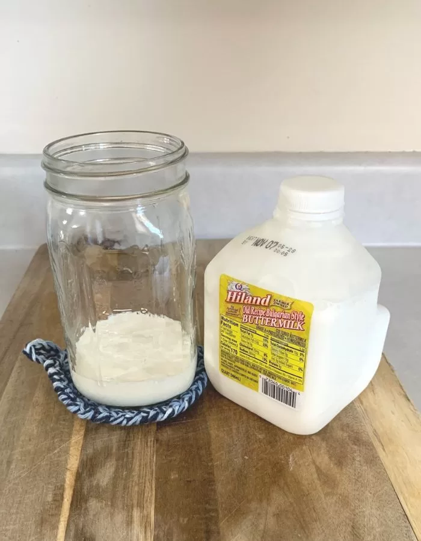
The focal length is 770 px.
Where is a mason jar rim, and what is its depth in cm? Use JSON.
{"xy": [113, 161], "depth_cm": 50.6}
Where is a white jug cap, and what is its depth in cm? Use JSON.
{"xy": [311, 196], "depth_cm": 43.0}
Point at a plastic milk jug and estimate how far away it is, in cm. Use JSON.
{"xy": [295, 311], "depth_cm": 43.3}
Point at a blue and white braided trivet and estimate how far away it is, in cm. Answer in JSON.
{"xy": [102, 410], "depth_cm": 47.2}
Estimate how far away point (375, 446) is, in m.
0.46
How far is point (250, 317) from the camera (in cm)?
45.6
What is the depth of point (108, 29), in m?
0.63
